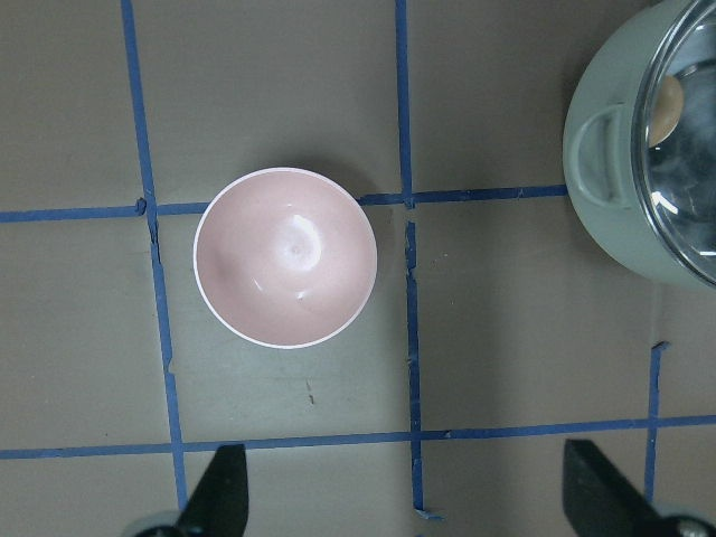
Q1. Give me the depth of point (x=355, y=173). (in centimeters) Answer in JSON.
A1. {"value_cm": 47.5}

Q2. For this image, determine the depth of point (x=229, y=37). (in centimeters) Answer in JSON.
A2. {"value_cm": 45.4}

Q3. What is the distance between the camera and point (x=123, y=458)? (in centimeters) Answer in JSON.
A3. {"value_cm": 51.7}

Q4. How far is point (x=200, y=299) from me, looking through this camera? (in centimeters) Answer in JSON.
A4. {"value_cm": 49.2}

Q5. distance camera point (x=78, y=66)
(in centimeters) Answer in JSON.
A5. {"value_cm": 45.6}

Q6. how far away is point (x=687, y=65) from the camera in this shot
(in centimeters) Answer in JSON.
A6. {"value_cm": 42.0}

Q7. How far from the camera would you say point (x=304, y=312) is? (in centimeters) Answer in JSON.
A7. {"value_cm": 47.5}

